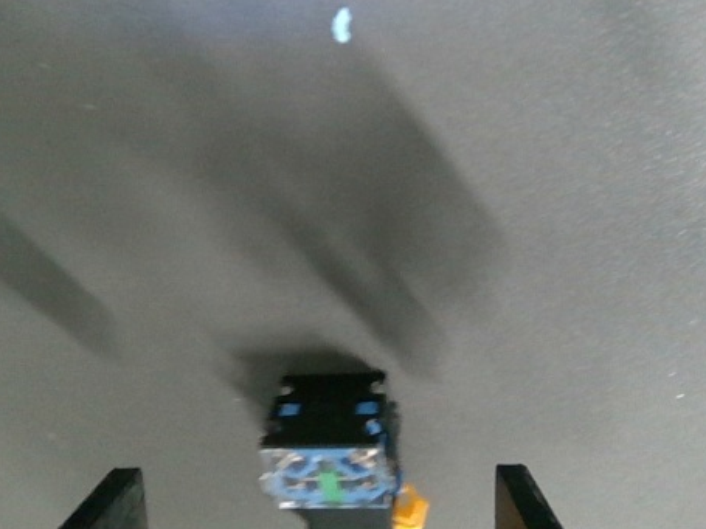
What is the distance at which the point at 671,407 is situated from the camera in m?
0.17

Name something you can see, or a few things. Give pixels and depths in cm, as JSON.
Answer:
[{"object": "red-capped button", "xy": [332, 483], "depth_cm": 16.1}]

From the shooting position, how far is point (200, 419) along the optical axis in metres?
0.20

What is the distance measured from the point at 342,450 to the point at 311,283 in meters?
0.04

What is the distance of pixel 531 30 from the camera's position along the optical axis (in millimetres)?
123

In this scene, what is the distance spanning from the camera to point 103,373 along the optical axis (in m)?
0.19

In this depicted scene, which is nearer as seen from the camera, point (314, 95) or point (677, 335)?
point (314, 95)

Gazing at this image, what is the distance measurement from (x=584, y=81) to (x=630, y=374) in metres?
0.09

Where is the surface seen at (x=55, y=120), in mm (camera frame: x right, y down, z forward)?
(-71, -35, 145)

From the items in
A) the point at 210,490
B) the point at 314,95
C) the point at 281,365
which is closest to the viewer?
the point at 314,95

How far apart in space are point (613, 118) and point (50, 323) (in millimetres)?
164

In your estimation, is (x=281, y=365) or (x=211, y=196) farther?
(x=281, y=365)

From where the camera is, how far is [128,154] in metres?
0.15

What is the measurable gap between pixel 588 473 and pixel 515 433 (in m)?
0.03

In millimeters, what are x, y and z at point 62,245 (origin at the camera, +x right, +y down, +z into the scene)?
(-79, -5, 165)

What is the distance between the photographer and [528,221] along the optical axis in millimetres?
146

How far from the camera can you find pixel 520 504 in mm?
125

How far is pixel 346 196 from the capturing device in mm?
148
